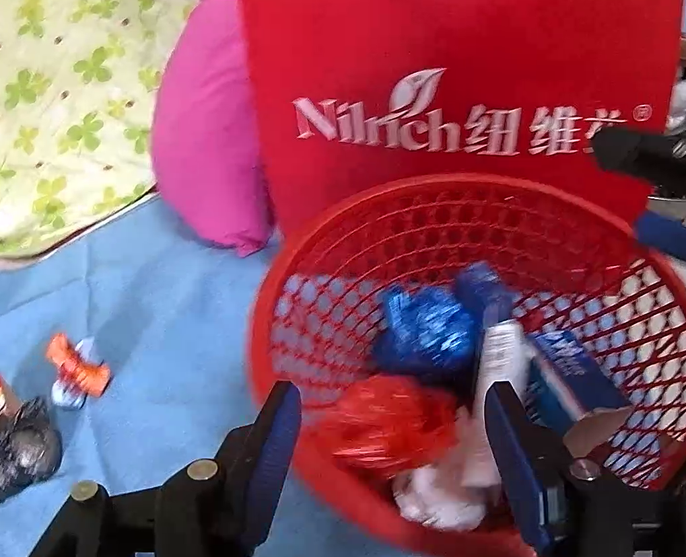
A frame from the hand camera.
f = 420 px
Of point column 513, row 253 and the blue cloth at column 176, row 308, the one farther from the camera is the blue cloth at column 176, row 308.
Of point column 519, row 72 and point column 565, row 488, the one farther from the camera is point column 519, row 72.
Of point column 88, row 386 and point column 552, row 531, the one farther from the camera is point column 88, row 386.
